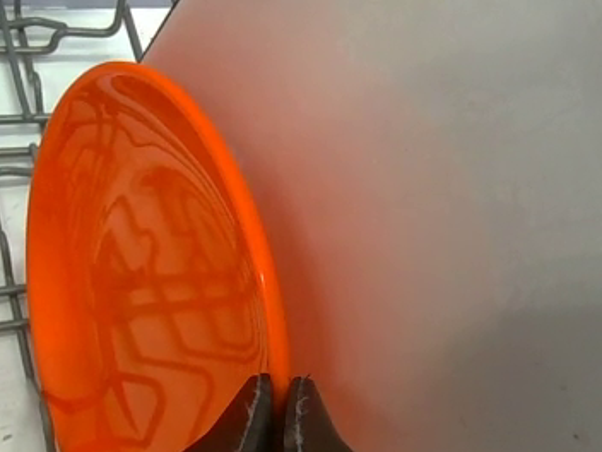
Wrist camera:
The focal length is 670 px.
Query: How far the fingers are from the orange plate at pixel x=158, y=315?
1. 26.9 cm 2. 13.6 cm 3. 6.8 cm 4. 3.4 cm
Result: 3
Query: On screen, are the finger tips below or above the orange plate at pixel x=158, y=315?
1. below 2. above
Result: 1
